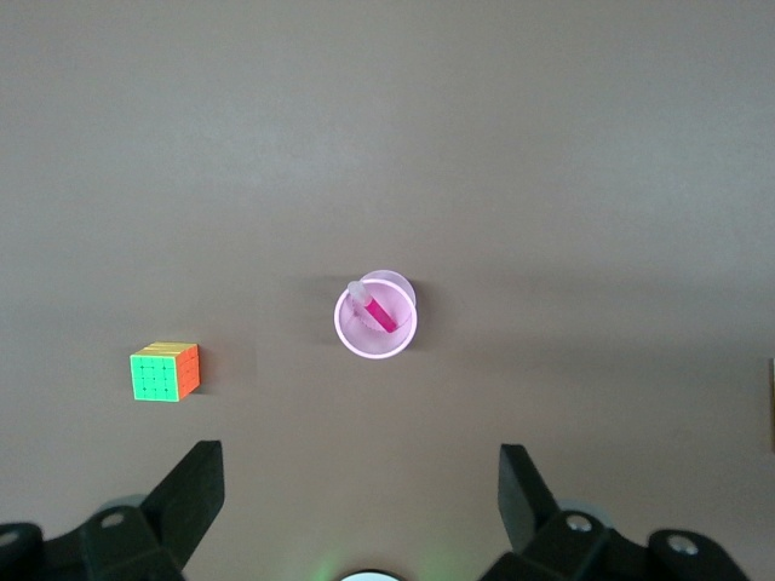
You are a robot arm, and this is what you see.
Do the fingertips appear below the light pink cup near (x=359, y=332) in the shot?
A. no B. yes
B
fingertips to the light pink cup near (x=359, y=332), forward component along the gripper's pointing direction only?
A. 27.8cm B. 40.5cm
B
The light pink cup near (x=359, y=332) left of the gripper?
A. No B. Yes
B
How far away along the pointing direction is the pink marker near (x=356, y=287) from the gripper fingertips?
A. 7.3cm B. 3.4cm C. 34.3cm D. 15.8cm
C
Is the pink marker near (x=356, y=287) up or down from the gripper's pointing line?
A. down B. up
B
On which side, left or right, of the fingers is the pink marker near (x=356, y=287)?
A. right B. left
B
